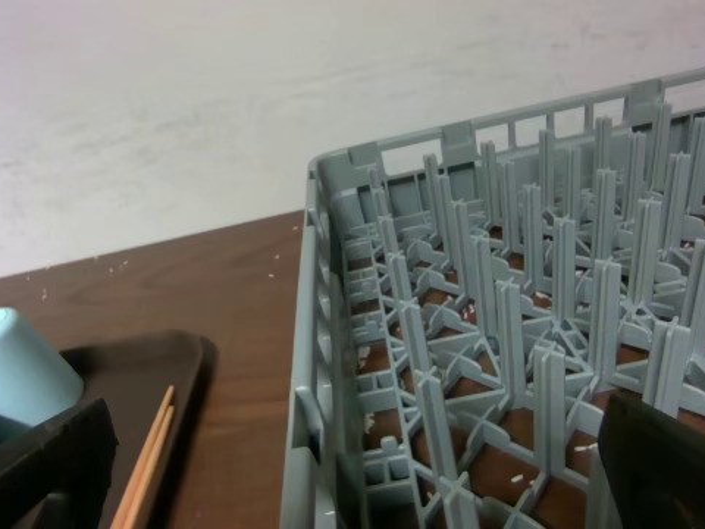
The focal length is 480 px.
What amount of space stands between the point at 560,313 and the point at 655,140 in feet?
0.86

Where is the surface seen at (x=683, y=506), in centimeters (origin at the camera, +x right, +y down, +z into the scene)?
(5.0, 3.6, 7.0)

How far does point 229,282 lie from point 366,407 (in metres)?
0.26

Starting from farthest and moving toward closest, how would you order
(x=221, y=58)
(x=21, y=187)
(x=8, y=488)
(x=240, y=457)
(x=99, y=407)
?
(x=21, y=187) → (x=221, y=58) → (x=240, y=457) → (x=99, y=407) → (x=8, y=488)

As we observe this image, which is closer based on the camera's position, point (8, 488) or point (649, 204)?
point (8, 488)

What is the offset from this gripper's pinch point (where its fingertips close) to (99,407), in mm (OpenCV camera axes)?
(-50, -7, -3)

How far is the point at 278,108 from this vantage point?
560mm

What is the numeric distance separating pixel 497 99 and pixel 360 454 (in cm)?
56.6

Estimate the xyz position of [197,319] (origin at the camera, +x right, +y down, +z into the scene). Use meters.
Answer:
(-0.147, 0.052, 0.455)

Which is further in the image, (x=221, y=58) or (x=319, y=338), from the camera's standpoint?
(x=221, y=58)

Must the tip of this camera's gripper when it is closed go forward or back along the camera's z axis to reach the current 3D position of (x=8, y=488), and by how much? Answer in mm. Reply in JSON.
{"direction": "back", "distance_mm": 29}

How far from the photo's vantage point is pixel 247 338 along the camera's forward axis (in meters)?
0.41

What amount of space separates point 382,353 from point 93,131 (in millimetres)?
455

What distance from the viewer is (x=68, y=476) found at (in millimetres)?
81

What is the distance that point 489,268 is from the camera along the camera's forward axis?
0.30 m

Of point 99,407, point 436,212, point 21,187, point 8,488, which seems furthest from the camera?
point 21,187

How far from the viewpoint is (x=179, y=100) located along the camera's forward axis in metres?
0.55

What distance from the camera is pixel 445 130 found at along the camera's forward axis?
1.541 ft

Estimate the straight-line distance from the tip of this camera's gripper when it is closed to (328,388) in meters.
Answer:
0.13

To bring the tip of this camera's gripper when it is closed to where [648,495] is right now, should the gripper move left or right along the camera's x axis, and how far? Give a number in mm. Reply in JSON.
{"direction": "right", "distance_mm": 48}

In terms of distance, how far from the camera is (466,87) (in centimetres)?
55.4

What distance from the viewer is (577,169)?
0.44 m

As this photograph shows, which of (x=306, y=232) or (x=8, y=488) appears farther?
(x=306, y=232)

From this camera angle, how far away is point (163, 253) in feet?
1.99

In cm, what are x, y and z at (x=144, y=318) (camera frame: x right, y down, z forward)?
(-20.8, 5.4, 48.0)

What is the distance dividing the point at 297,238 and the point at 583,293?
0.32 meters
